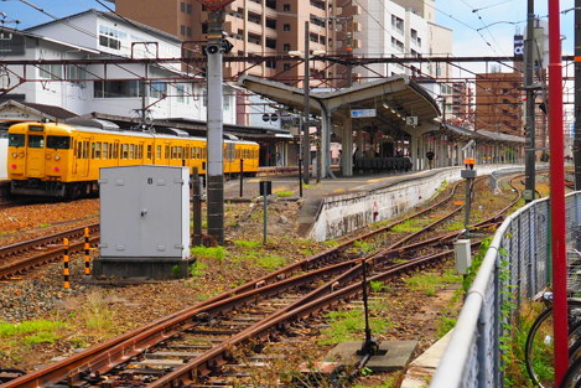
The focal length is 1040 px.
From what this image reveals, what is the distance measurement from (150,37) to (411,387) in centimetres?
6922

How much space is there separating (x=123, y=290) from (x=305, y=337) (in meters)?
4.88

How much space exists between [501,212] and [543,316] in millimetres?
28554

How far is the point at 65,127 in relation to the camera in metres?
35.7

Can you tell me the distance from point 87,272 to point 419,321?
274 inches

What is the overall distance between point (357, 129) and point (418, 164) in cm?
768

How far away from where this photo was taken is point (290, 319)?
13.9m

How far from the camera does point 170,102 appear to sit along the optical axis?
69215 millimetres

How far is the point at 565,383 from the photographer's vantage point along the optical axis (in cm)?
643

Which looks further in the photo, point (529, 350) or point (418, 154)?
point (418, 154)

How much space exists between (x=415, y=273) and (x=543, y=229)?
518cm

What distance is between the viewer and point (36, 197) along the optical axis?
3744cm

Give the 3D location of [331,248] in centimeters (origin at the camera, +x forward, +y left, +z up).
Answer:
(2373, -91, -124)

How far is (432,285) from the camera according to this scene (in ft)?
59.1

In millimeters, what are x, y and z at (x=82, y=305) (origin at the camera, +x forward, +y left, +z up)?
(15033, 3048, -1634)

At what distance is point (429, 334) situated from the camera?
42.8ft

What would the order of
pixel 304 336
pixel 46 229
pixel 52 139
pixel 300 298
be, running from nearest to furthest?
1. pixel 304 336
2. pixel 300 298
3. pixel 46 229
4. pixel 52 139

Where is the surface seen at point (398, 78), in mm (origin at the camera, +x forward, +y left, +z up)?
(46200, -4678, 5040)

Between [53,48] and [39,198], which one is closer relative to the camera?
[39,198]

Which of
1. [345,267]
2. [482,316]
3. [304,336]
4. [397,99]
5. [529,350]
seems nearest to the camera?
[482,316]

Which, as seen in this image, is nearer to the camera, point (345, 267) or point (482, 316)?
point (482, 316)

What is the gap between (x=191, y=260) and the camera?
60.4 feet

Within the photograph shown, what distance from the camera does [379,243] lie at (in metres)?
26.6
